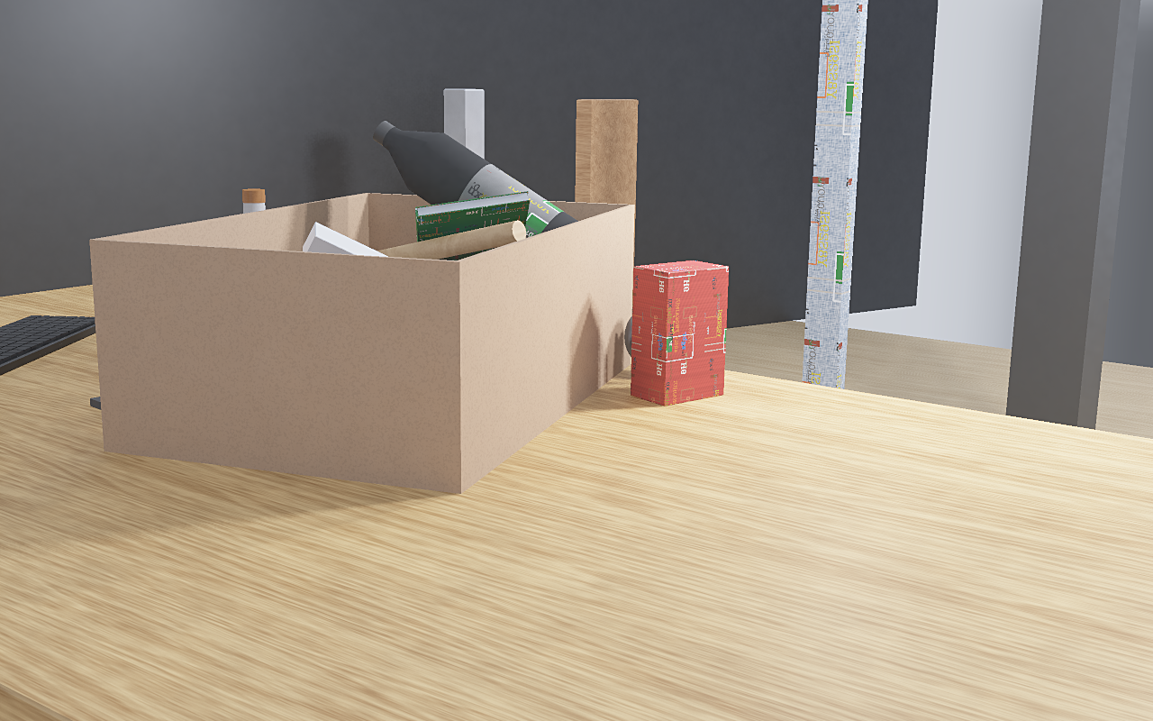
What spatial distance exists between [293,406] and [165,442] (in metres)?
0.157

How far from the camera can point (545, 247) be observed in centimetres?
137.0

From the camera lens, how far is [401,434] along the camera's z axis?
1.202 metres

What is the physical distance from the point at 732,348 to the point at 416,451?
447.4 centimetres

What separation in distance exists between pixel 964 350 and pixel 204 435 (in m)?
4.831

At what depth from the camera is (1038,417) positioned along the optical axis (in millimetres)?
3501

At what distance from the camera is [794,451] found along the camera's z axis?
1.346m

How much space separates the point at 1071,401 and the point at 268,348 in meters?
2.758

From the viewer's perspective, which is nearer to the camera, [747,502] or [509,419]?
[747,502]

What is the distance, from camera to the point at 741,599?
0.959 metres

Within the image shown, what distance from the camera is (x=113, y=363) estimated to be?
4.223 ft

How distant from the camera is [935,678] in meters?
0.836

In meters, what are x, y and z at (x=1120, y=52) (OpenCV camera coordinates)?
(1.403, -0.794, 3.271)

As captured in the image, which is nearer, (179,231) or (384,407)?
(384,407)

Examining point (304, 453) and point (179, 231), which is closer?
point (304, 453)

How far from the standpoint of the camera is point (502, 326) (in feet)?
4.145

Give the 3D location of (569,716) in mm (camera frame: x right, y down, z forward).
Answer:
(-4, 219, 779)
